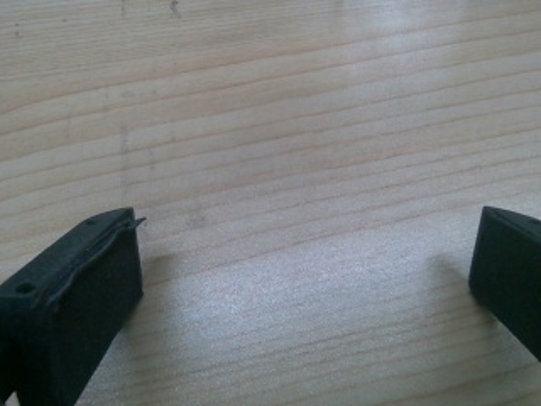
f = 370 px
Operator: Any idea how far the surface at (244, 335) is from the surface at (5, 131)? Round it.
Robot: 11 centimeters.
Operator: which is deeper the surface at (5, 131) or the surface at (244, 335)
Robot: The surface at (5, 131).
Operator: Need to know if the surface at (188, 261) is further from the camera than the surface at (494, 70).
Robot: No.
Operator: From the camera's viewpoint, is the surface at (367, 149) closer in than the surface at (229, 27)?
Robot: Yes.
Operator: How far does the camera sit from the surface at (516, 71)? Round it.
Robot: 14 centimeters.
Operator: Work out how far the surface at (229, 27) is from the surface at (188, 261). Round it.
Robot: 10 centimeters.
